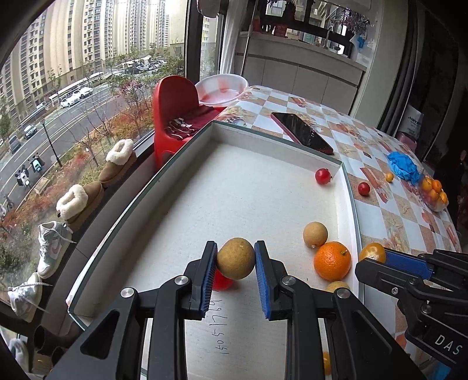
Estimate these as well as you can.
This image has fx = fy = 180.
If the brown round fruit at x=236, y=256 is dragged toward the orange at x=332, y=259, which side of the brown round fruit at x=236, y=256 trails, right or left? left
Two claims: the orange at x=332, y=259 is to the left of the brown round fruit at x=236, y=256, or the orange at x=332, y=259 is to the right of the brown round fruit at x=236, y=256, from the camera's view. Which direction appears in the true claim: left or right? right
